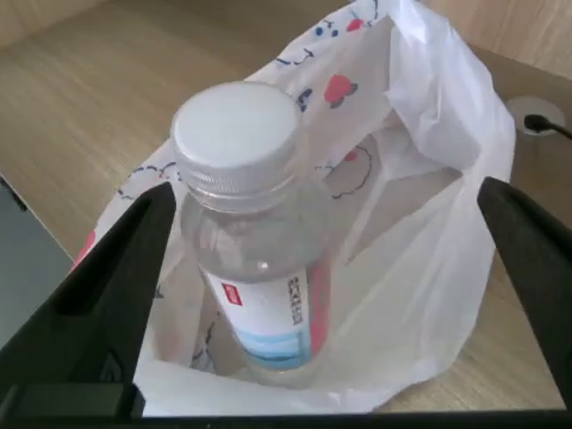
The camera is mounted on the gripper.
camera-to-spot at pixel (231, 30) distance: 538 millimetres
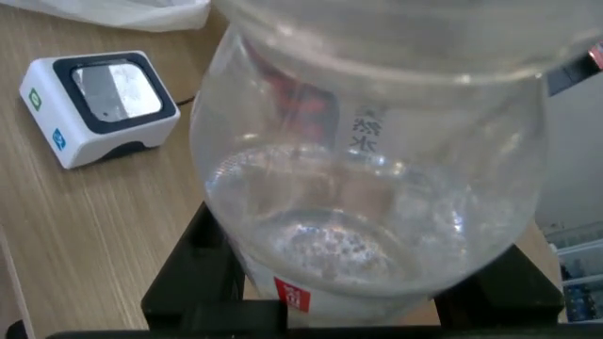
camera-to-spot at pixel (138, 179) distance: 357 millimetres
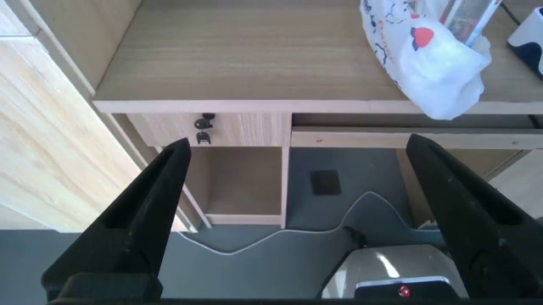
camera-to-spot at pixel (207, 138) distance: 501 millimetres
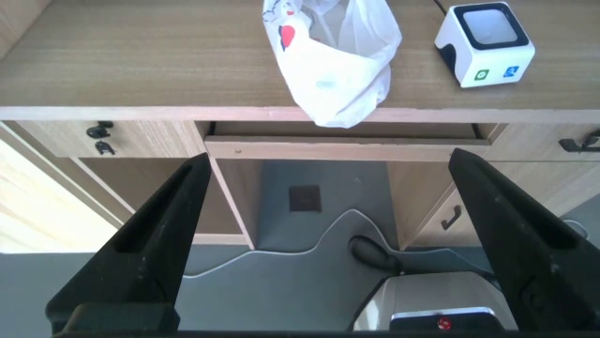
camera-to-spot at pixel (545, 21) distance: 554 millimetres
